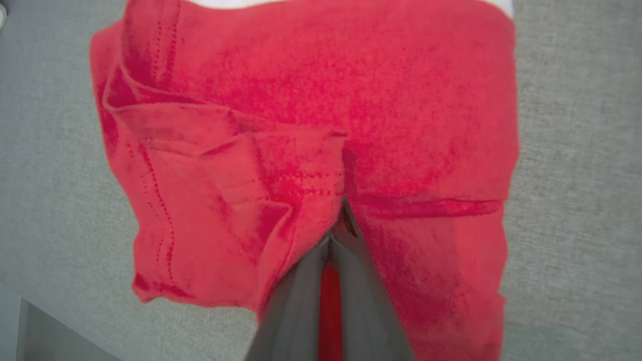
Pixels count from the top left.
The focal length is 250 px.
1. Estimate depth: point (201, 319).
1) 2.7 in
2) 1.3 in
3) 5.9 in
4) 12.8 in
3
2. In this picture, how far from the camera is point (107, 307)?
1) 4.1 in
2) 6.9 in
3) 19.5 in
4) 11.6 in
2
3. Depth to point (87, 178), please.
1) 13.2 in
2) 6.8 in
2
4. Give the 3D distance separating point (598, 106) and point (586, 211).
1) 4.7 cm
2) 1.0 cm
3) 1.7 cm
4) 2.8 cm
1
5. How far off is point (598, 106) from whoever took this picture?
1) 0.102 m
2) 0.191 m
1
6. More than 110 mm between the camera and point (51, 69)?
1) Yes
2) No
1
